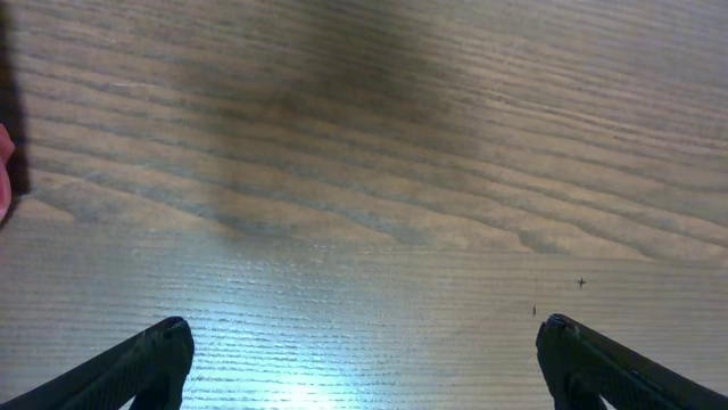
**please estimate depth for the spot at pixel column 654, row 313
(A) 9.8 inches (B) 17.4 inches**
A

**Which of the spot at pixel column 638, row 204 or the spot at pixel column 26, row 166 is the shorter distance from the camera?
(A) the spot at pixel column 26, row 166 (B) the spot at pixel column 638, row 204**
A

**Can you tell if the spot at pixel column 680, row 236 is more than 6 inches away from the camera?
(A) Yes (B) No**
A

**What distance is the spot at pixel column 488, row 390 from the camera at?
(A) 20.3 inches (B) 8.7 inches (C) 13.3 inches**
B

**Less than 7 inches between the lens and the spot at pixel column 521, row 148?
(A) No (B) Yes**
A

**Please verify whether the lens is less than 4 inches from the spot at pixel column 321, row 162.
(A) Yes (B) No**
B

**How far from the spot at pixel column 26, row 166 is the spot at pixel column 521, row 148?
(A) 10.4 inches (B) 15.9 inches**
A

